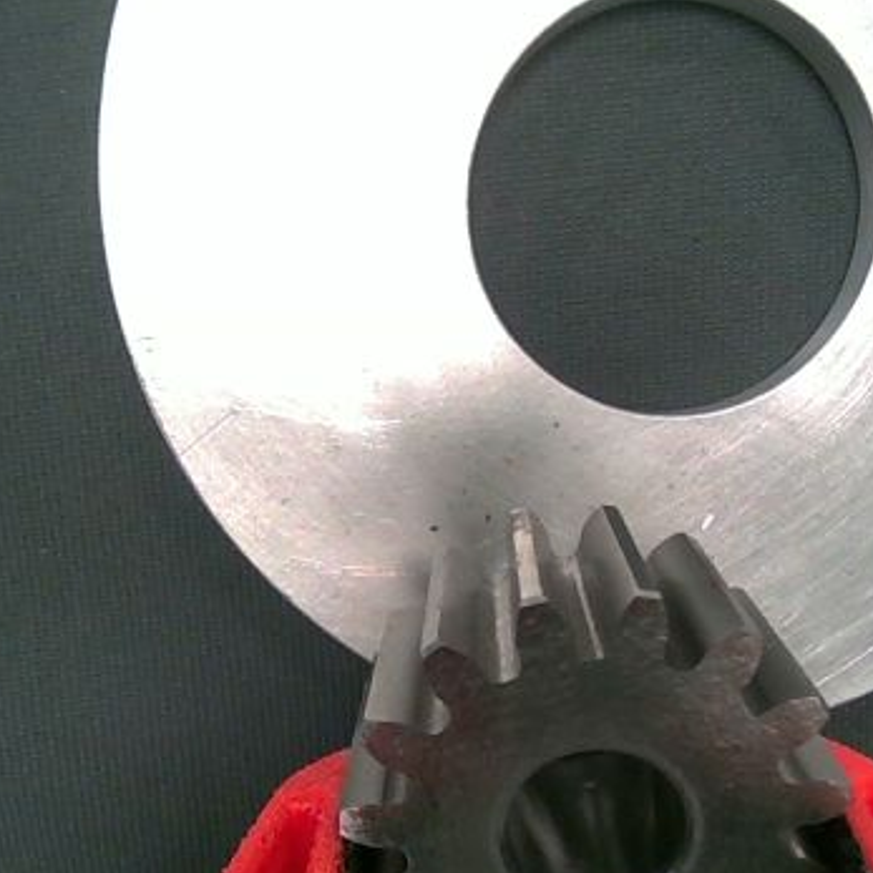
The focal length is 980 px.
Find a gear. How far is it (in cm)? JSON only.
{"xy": [592, 763], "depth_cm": 8.1}
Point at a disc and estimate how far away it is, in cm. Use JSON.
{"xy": [300, 84], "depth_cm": 11.0}
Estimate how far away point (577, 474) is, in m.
0.122
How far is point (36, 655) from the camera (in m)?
0.129
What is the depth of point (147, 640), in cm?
12.9
